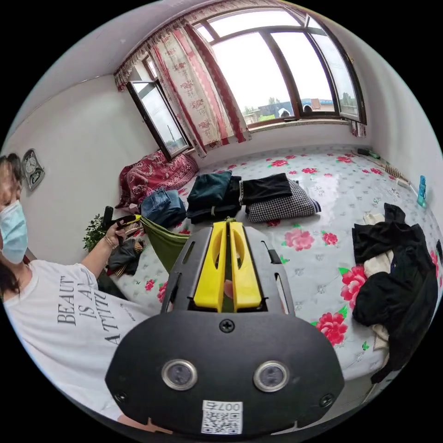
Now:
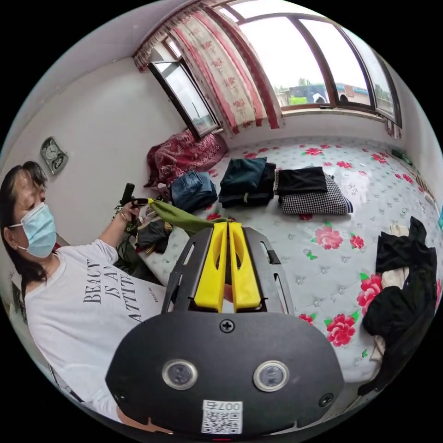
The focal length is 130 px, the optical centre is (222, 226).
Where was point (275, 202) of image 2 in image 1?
[242, 213]
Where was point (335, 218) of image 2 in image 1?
[303, 219]
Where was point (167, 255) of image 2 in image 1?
[137, 277]
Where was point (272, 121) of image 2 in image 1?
[239, 138]
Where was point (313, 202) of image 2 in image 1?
[278, 207]
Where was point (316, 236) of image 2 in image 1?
[286, 239]
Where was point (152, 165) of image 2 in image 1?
[124, 185]
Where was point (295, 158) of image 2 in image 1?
[261, 171]
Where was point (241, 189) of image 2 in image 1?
[208, 203]
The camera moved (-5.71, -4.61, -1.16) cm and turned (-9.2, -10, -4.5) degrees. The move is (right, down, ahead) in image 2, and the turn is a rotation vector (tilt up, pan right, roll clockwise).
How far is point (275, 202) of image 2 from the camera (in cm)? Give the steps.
In image 1: (242, 213)
Lens distortion: small
Corrected for the turn = (242, 213) rotated by (9.2, 10, 4.5) degrees = (269, 193)
Parallax in y = 193 - 202 = -9 px, too small to triangulate
Estimated depth: about 82.2 cm
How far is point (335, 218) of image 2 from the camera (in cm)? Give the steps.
In image 1: (303, 219)
Lens distortion: too large to triangulate
Estimated depth: about 55.8 cm
